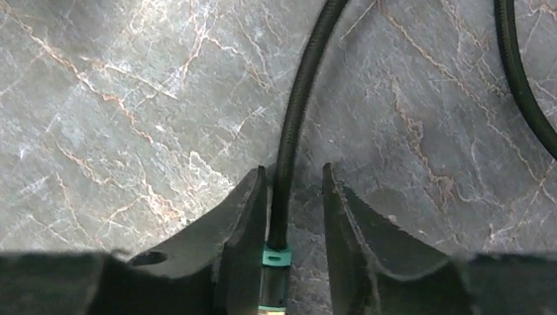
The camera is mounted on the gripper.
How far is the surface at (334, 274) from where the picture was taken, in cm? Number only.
11.4
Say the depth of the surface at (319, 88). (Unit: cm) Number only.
14.9
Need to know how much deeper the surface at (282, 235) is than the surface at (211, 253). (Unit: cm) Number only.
7.1
